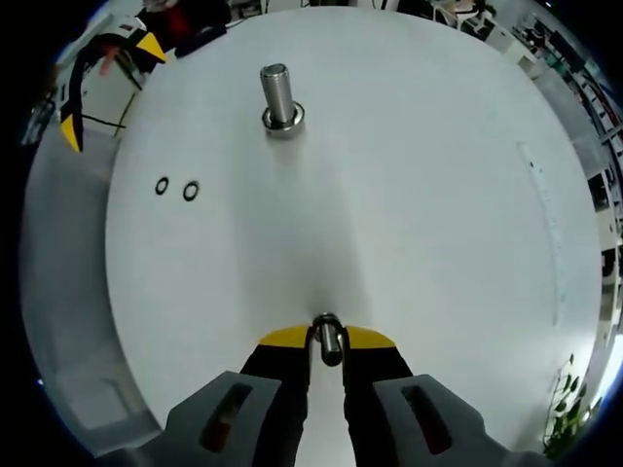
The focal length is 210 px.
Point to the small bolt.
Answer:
(330, 341)

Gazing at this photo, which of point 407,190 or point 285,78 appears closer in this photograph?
point 285,78

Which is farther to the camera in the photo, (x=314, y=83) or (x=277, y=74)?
(x=314, y=83)

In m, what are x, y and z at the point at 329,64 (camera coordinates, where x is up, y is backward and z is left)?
(0.205, -0.180, -0.013)

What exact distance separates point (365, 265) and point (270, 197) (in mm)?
86

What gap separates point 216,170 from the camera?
0.156 metres

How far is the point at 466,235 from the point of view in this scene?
5.75 inches

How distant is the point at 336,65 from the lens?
7.09 inches

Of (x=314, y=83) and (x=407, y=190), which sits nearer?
(x=407, y=190)

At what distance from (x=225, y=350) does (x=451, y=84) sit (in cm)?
40.0

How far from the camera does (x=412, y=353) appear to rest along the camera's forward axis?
131 mm

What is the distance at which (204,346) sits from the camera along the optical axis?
0.132 metres

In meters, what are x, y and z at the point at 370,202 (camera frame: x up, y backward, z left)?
(0.027, -0.151, -0.039)

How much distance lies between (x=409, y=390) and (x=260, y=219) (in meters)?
0.139

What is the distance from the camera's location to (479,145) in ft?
0.535

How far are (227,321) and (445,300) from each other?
0.170 metres

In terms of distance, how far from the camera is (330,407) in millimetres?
124

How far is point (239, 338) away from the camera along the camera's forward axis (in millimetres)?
134
